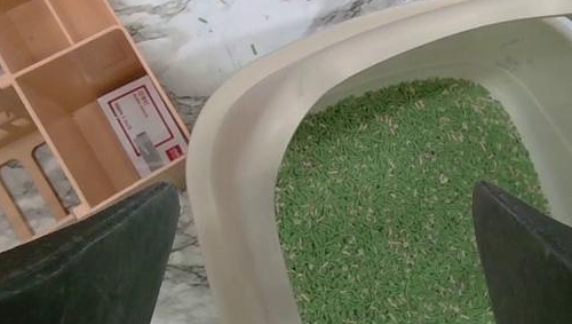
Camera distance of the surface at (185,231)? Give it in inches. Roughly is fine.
14 inches
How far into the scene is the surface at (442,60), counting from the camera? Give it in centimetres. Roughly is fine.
37 centimetres
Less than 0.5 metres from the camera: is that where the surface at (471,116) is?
Yes
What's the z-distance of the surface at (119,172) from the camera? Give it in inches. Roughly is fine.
14 inches
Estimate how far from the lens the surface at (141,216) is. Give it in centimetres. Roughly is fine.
13 centimetres
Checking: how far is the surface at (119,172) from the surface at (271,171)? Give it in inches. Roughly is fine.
7 inches
